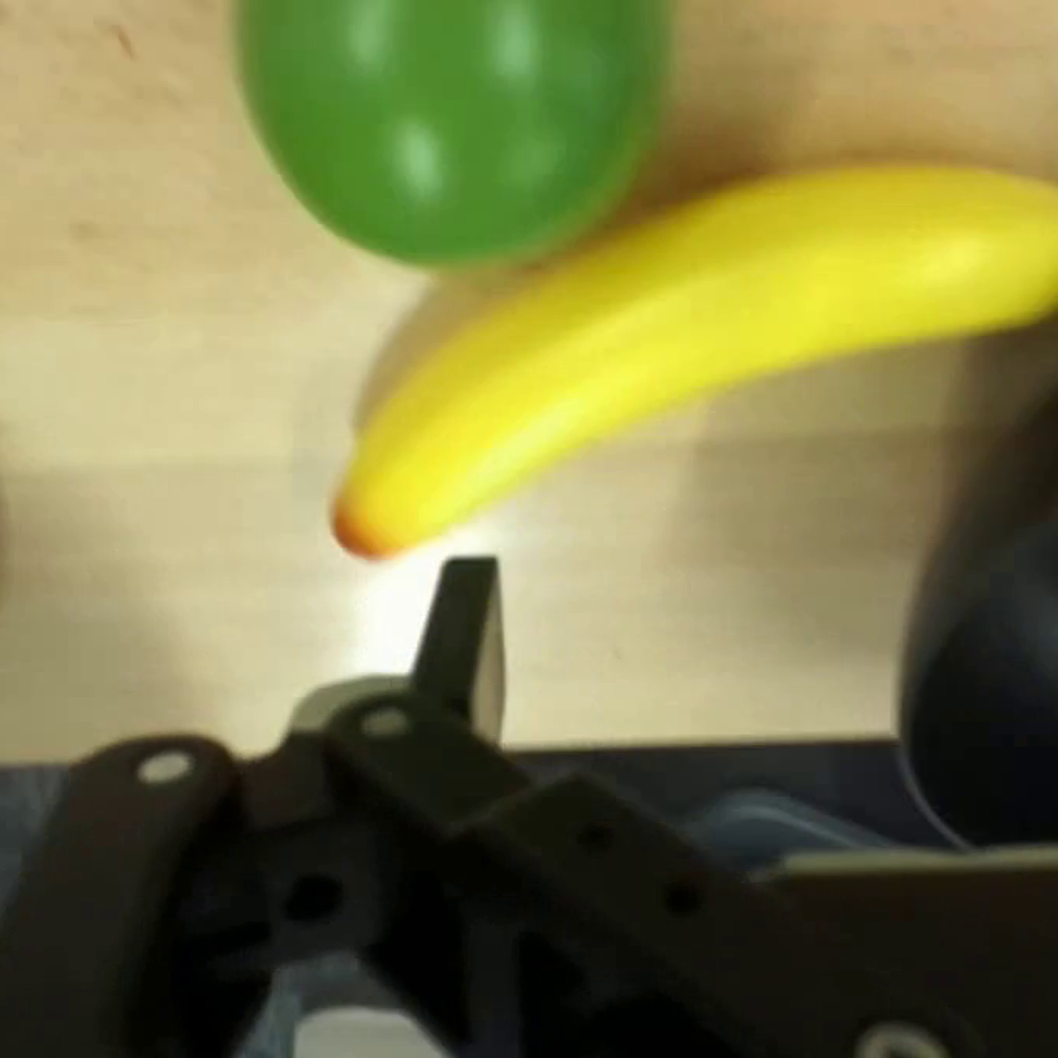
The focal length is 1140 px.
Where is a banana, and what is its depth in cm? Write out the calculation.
Location: (809, 266)
Endpoints: (659, 217), (721, 388)
Size in the image = sqrt((721 - 659)**2 + (388 - 217)**2) = 182 px
Actual size ~ 3.4 cm
Depth = focal length * actual size / size in the image = 1140 * 3.4 / 182 = 21.3 cm
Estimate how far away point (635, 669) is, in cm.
33.7
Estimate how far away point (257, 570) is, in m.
0.312
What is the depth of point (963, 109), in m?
0.228
